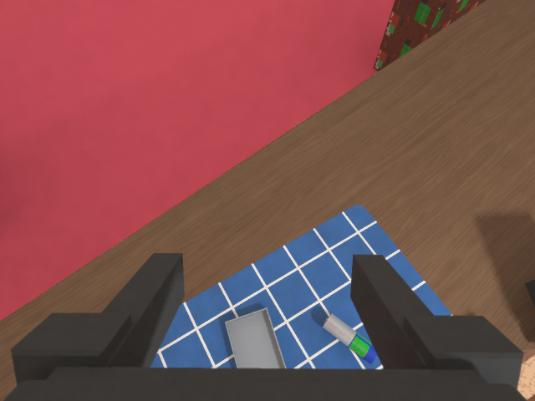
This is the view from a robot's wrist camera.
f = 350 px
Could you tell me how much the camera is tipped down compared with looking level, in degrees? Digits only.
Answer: 62
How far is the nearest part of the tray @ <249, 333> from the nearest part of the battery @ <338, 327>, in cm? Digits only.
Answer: 6.0
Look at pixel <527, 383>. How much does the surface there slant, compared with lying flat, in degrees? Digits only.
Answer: 0
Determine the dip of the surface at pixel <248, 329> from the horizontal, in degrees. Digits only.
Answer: 0
